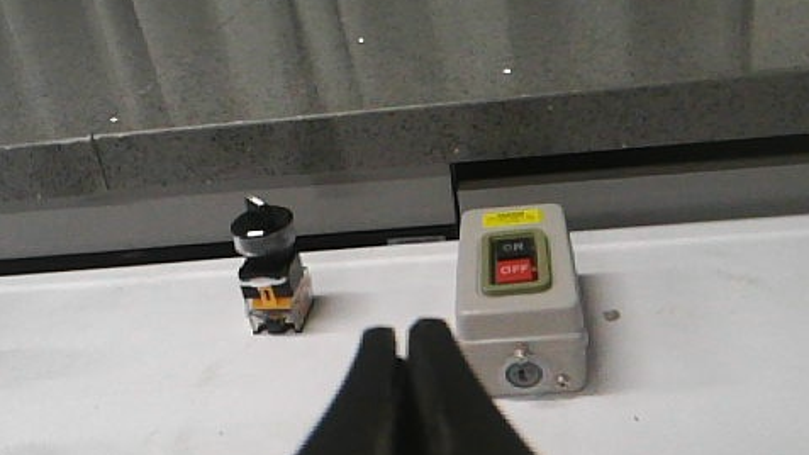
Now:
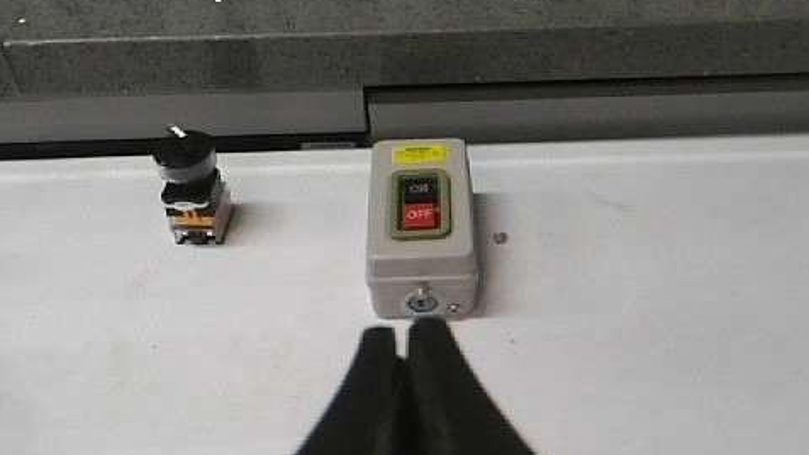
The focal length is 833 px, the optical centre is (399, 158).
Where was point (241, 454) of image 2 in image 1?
out of view
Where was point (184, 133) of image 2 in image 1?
[263, 203]
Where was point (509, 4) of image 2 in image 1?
[601, 71]
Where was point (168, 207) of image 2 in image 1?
[244, 286]
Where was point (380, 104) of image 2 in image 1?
[470, 190]
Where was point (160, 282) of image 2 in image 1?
[233, 370]
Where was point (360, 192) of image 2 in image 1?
[451, 279]
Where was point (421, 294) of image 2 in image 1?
[521, 359]
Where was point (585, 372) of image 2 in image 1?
[731, 448]
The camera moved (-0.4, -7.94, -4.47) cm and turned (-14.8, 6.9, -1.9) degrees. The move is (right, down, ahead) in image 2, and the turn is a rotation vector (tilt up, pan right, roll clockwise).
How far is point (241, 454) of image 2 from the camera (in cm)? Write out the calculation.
Match in image 1: out of view, so can't triangulate
Estimated depth ≈ 40.0 cm
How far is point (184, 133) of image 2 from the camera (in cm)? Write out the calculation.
Match in image 1: (263, 203)
Lens distortion: small
With the camera's turn undone = (263, 203) rotated by (14.8, -6.9, 1.9) degrees = (155, -23)
Parallax in y = -23 − 133 = -156 px
Pixels from centre = -23 − 158 = -181 px
Depth = (focal length × move down − pixels from centre × move ahead) ÷ parallax = (833 × (-7.94) − (-181) × (-4.47)) ÷ (-156) = (-6614.02 − 809.07) ÷ (-156) = -7423.09 ÷ (-156) = 47.6 cm
